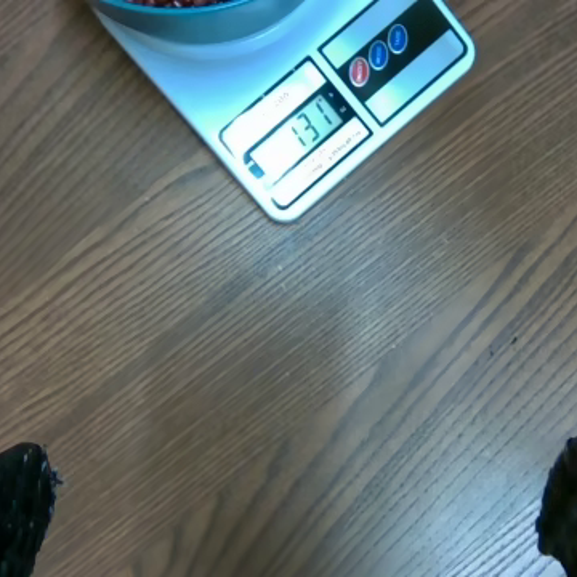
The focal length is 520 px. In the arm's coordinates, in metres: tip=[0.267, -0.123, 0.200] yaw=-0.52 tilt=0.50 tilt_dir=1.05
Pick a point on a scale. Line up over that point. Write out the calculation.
Scale: at (295, 96)
Spot straight below the gripper: (303, 365)
Error right in the image ≈ -0.006 m
Error up in the image ≈ 0.150 m
Image right, in the arm's axes = (cos(yaw), sin(yaw)) = (cos(-0.52), sin(-0.52)) = (0.868, -0.497)
Image up, in the arm's axes = (-sin(yaw), cos(yaw)) = (0.497, 0.868)
Move = error right × image right + error up × image up = -0.006 × (0.868, -0.497) + 0.150 × (0.497, 0.868) = (0.069, 0.133) m
Target = tip + move = (0.267, -0.123) + (0.069, 0.133) = (0.336, 0.010) m
Distance to move = √(0.069² + 0.133²) = 0.150 m
Already lined up (within 0.02 m)? 0.150 ≥ 0.02, so no
